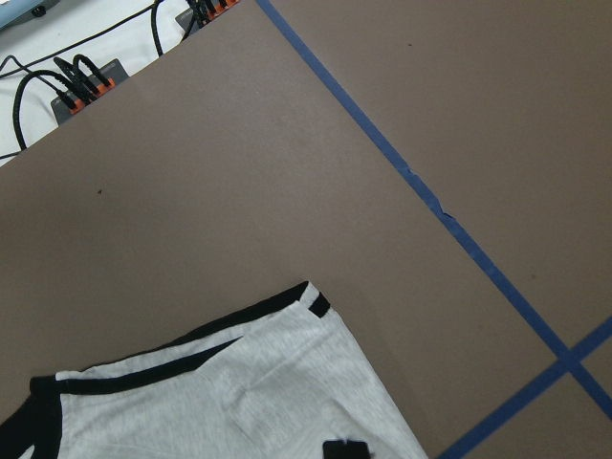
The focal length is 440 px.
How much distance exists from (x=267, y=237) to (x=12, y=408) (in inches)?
9.15

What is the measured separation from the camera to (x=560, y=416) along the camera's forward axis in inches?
11.75

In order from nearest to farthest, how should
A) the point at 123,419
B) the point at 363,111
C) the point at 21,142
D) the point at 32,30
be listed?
1. the point at 123,419
2. the point at 363,111
3. the point at 21,142
4. the point at 32,30

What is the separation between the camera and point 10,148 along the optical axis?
51.2cm

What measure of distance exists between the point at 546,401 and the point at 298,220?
0.710ft

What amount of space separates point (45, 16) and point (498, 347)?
636mm

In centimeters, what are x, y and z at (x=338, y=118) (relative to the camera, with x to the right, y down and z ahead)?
(2.6, -9.3, 37.2)

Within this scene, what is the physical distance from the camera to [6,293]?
1.173ft

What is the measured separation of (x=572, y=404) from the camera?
0.30m

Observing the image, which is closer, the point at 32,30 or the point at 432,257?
the point at 432,257

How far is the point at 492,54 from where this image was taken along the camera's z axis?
14.72 inches

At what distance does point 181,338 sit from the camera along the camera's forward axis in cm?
33.5

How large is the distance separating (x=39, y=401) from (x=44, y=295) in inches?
3.14

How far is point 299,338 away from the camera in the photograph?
320 mm

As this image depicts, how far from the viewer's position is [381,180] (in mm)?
354

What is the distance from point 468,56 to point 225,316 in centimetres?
29.3

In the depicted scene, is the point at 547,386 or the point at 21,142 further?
the point at 21,142

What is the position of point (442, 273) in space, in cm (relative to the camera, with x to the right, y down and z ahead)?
(10.1, 3.4, 33.1)

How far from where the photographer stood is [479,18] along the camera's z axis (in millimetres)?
384

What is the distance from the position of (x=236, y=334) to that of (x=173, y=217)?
10.9 cm

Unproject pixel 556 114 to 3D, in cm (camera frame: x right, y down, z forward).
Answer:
(20.0, -9.1, 35.5)

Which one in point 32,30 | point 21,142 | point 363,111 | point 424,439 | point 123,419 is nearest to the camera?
point 424,439

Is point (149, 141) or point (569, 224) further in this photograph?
point (149, 141)
